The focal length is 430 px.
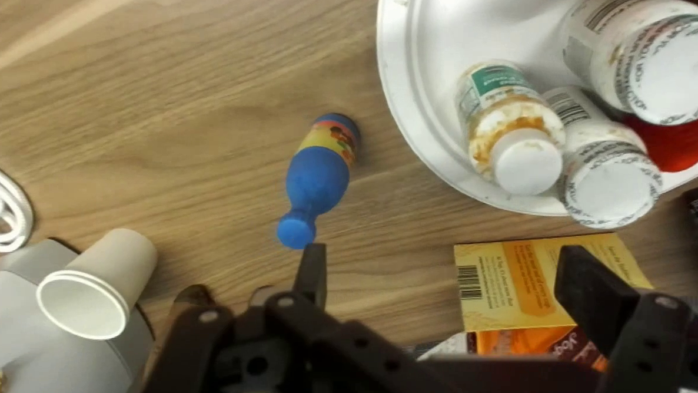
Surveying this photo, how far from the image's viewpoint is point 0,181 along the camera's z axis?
1.084ft

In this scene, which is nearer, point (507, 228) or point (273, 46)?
point (273, 46)

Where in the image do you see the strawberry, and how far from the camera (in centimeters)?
(683, 141), 19.9 centimeters

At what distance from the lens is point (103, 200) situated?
1.097 ft

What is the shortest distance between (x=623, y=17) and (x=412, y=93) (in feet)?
0.333

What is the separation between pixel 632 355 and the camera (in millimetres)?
86

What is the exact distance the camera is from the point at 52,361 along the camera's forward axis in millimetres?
312

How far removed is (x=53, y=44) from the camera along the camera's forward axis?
27.4 centimetres

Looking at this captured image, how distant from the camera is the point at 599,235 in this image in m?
0.286

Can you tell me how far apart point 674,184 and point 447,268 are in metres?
0.153

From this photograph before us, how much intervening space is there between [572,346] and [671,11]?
18.8 cm

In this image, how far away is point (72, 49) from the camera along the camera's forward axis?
0.274 m

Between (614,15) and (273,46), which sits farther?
(273,46)

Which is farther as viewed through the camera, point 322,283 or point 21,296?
point 21,296

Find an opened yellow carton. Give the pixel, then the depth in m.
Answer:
(512, 280), 0.271 m

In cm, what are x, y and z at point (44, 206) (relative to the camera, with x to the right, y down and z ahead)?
(-23.9, 0.8, 34.6)

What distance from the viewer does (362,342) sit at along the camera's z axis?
3.60 inches

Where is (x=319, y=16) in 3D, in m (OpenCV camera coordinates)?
(-0.017, -0.101, 0.244)

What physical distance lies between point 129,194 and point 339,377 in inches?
11.51
